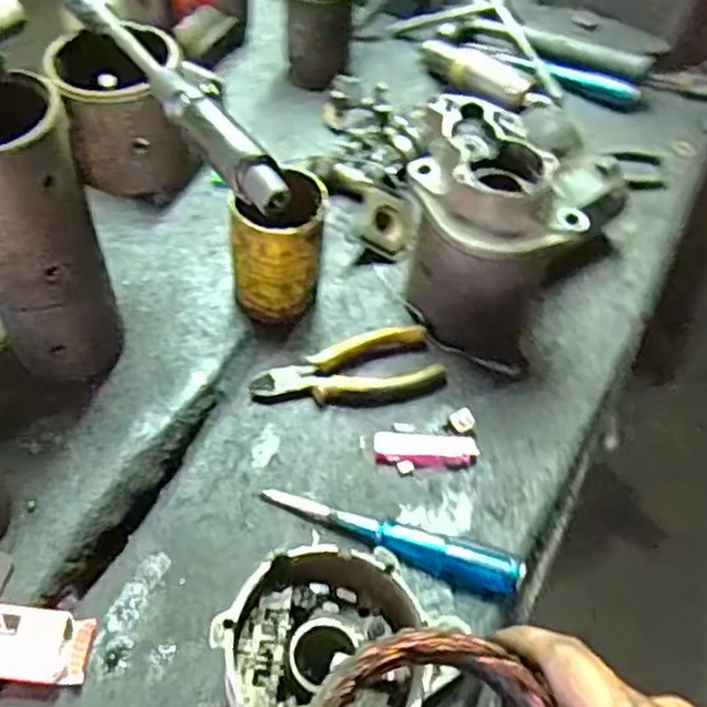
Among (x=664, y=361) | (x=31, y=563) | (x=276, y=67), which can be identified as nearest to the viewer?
(x=31, y=563)

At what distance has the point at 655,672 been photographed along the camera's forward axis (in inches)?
51.22

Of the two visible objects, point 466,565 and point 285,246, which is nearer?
point 466,565

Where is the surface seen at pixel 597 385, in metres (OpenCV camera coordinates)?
(0.204, 0.027, 0.671)

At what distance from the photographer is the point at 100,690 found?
50.6 cm

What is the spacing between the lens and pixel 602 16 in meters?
0.915

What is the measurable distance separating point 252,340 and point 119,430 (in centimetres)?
13.8

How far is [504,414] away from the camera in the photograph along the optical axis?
65.6 cm

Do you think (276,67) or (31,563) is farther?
(276,67)

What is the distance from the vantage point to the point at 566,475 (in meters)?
0.627

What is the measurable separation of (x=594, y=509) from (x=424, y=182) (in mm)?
946

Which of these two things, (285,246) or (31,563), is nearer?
(31,563)

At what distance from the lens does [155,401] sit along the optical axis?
0.637m

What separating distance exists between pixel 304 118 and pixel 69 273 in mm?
384

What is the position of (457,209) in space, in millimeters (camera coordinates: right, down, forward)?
(78, -108, 601)

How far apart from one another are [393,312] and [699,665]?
3.218ft

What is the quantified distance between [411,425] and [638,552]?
90.8cm

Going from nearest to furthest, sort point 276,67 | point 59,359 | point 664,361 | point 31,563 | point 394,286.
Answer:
point 31,563, point 59,359, point 394,286, point 276,67, point 664,361

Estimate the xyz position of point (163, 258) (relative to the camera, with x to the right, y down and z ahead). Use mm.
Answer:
(-174, -87, 724)

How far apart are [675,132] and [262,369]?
52.0 centimetres

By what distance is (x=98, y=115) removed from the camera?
51.4cm

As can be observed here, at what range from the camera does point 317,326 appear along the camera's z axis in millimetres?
699

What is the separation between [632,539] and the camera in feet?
4.577
